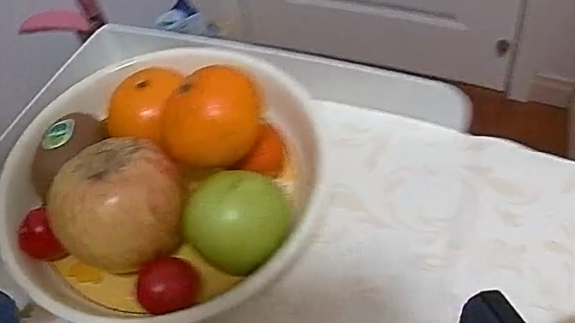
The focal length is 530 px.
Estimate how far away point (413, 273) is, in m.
0.255
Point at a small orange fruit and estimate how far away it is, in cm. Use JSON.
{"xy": [212, 117], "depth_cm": 25.4}
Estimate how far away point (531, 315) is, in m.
0.224
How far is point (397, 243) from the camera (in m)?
0.268
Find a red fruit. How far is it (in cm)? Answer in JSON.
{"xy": [169, 283], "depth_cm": 24.2}
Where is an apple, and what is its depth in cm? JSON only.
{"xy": [235, 218], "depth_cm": 23.9}
